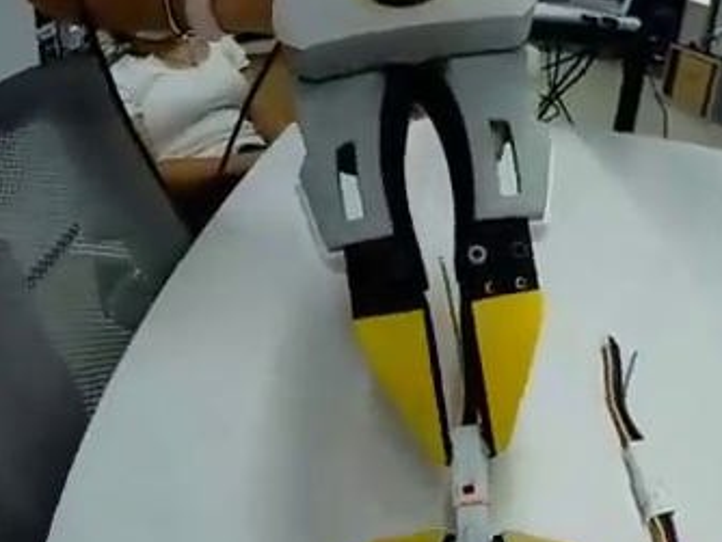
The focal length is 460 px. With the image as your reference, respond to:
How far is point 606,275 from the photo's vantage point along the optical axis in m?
0.251

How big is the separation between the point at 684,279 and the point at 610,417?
0.142m

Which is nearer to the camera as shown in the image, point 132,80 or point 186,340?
point 186,340

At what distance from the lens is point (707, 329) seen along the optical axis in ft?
0.666

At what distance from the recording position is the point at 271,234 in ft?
1.048

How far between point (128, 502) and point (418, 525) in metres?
0.122

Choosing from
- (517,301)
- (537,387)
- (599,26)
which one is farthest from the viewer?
(599,26)

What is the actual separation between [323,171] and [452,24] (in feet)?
0.194

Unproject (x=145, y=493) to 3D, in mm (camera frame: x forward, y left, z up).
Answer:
(160, 96, -87)

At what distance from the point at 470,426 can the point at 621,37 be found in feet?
1.742

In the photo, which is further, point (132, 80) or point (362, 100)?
point (132, 80)

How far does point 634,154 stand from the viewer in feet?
1.442

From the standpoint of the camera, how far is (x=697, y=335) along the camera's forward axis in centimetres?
20.0

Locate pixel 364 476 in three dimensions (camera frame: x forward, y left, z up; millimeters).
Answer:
(160, 1, -77)

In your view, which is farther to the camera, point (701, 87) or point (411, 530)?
point (701, 87)

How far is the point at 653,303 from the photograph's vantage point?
22.6 centimetres

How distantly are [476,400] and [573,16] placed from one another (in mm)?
496

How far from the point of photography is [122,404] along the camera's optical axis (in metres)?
0.201

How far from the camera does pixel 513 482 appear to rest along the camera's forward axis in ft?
0.489

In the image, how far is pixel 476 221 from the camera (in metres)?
0.127

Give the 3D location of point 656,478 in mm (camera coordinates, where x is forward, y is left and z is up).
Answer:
(130, -108, -76)

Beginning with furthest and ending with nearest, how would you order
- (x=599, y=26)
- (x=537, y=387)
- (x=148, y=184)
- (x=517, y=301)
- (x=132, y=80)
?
(x=132, y=80)
(x=599, y=26)
(x=148, y=184)
(x=537, y=387)
(x=517, y=301)

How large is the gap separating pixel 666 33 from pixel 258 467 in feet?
17.027
